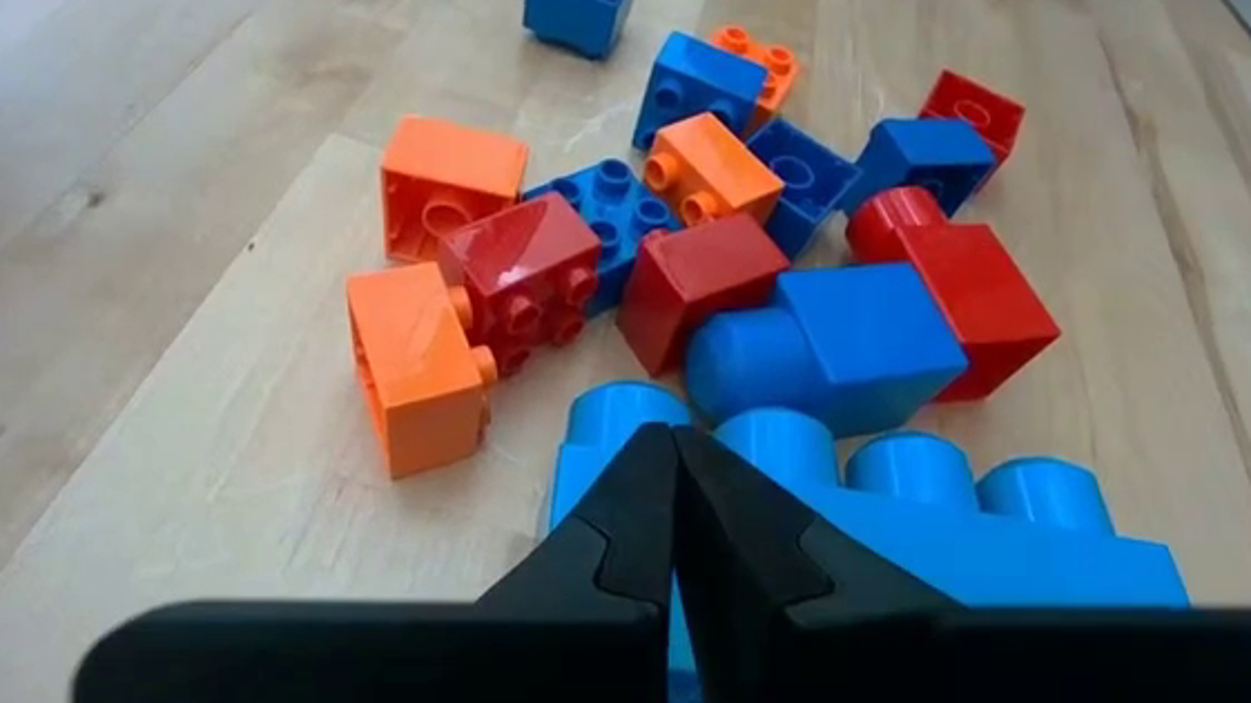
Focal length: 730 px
What would the small orange cubes measure tip to tip (inches)? Answer in a sentence. Answer: The real-world length of the small orange cubes comes to approximately 1.7 in.
From the camera, how far is the long blue brick (inches)? Tell me briefly. Answer: The depth of the long blue brick is 5.3 in.
For this image, determine the depth of the small orange cubes. Answer in inches. Answer in a sentence. Answer: From the viewpoint of this photo, the small orange cubes are 5.4 in away.
What's the length of the vector from the long blue brick seen at (888,523) to the small orange cubes seen at (422,369) (inches)? Answer in a sentence. Answer: The long blue brick and the small orange cubes are 3.6 in apart.
The small orange cubes: how wide (inches)? Tell me briefly. Answer: Width-wise, the small orange cubes comes in at 0.9 in.
